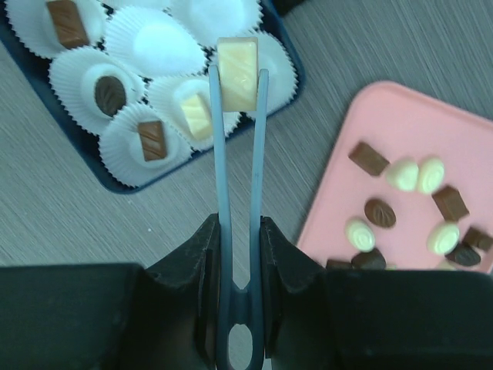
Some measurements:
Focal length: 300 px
**Question:** To tow the brown bar at [65, 17] closer to the centre of the photo, which side of it should the rope be tied to, left or right?
**Answer:** right

**Question:** Turning the camera which way, left or right, would succeed in moving the pink tray at [403, 122] toward the centre of the frame?
**Answer:** right

**Question:** To centre the pink tray at [403, 122] in view, should the wrist camera pan right or left?
**Answer:** right

**Question:** If the robot finishes with the cream-white chocolate at [236, 52] and moves on to the brown bar at [65, 17], is its sideways motion in the image to the left or right?
**Answer:** left

**Question:** In a camera coordinate system whose z axis points into the scene, would the brown bar at [65, 17] sit at a lower z than the cream-white chocolate at [236, 52]?
**Answer:** no

**Question:** Assuming the cream-white chocolate at [236, 52] and the brown bar at [65, 17] were identical in real size, which would cover fewer pixels, the cream-white chocolate at [236, 52] or the brown bar at [65, 17]?
**Answer:** the brown bar

